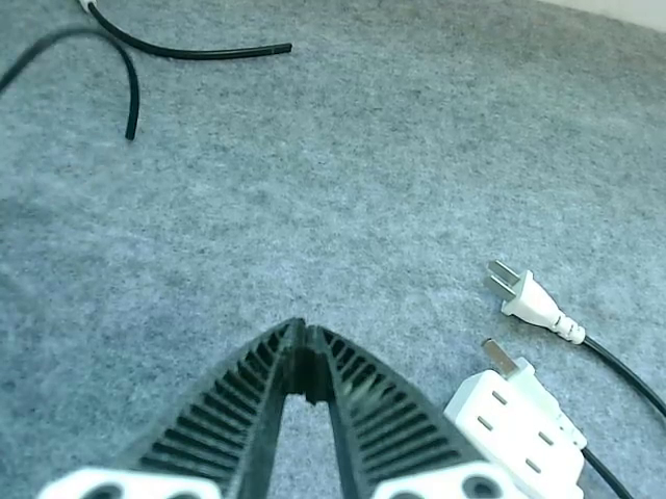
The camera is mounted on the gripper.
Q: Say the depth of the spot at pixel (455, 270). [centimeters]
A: 23.5 centimeters
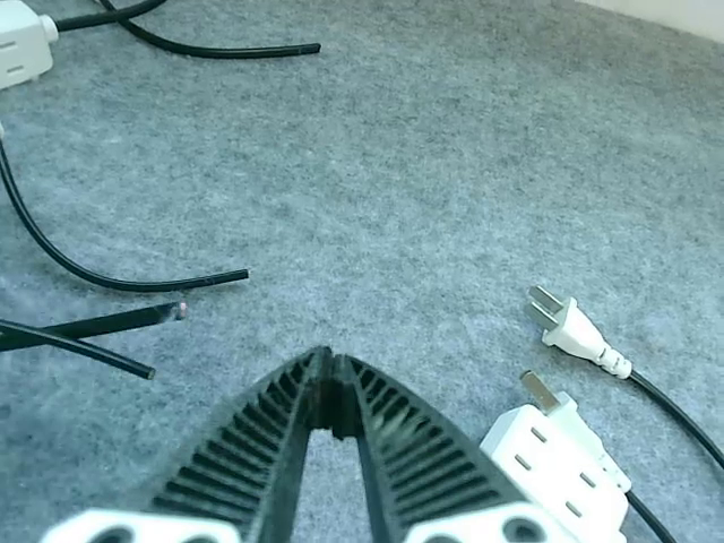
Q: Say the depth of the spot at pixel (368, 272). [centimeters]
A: 22.5 centimeters
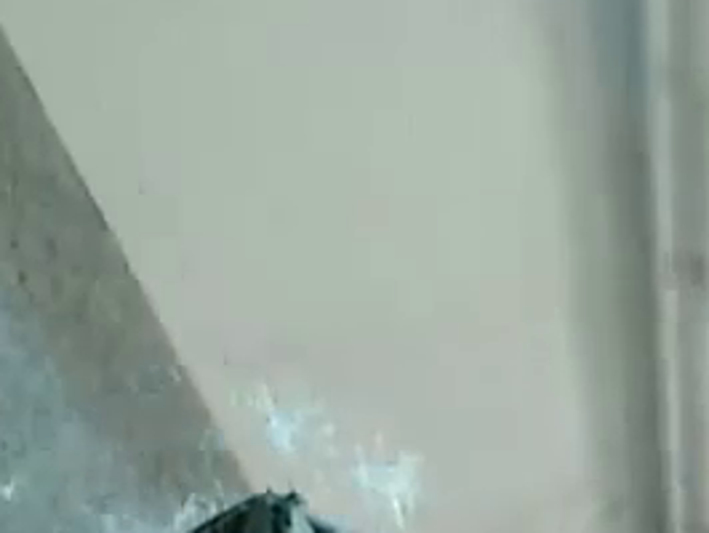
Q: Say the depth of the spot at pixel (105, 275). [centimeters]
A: 53.2 centimeters
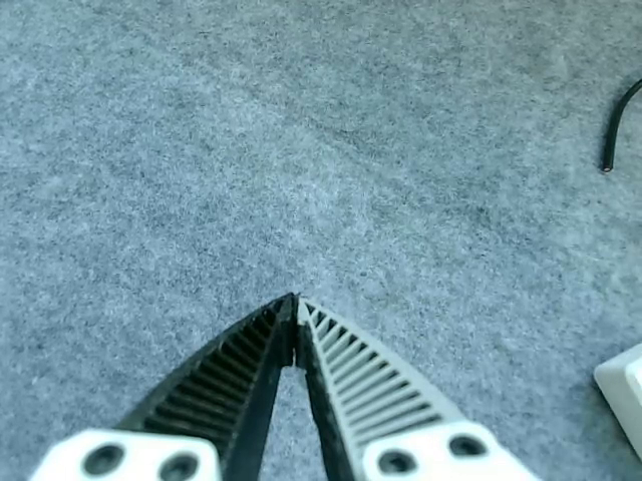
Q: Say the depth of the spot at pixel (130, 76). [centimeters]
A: 20.8 centimeters
